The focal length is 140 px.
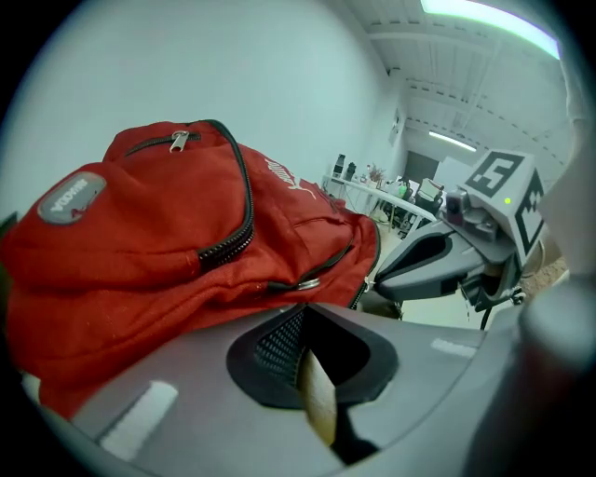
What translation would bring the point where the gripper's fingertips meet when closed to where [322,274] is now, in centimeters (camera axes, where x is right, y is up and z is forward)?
(1.6, 1.3, 3.8)

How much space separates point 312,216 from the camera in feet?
0.461

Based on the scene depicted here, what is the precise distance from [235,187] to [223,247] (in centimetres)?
4.7

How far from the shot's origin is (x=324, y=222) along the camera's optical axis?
153 mm

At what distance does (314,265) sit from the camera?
115 millimetres

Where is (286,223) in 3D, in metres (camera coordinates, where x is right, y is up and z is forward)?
(-0.012, 0.012, 0.122)

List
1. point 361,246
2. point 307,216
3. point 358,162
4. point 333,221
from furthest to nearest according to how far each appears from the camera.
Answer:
point 358,162 > point 361,246 > point 333,221 > point 307,216

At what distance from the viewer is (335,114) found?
110.8 cm

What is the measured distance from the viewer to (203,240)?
0.062 meters

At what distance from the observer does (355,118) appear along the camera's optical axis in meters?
1.331

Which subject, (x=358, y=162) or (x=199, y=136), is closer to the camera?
(x=199, y=136)

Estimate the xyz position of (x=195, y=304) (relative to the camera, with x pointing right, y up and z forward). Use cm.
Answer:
(-4.5, -2.9, 4.9)

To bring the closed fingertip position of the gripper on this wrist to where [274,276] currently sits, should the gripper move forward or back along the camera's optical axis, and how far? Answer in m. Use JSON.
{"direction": "back", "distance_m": 0.025}

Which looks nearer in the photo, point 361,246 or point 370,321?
point 370,321

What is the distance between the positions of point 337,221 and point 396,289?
0.343 feet

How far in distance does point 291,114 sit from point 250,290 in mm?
1214

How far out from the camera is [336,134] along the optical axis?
1.279 metres

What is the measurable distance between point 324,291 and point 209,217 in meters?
0.109

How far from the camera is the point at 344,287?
0.446 feet

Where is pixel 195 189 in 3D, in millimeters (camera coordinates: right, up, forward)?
(-62, 28, 69)

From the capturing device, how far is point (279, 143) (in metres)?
0.924

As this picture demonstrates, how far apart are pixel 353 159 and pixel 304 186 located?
2004 millimetres

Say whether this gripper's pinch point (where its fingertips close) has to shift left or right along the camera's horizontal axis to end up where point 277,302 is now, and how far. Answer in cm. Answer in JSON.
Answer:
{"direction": "left", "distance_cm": 2.3}

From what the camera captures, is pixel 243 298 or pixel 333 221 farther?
pixel 333 221

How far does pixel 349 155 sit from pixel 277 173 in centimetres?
190.3

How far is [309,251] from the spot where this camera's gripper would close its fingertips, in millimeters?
42

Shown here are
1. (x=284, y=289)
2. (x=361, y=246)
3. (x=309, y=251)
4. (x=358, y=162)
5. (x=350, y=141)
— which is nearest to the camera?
(x=284, y=289)
